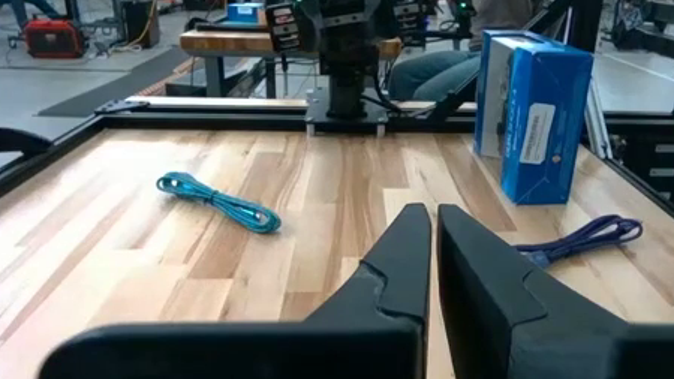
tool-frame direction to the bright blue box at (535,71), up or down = down
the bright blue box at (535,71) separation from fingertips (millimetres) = 417
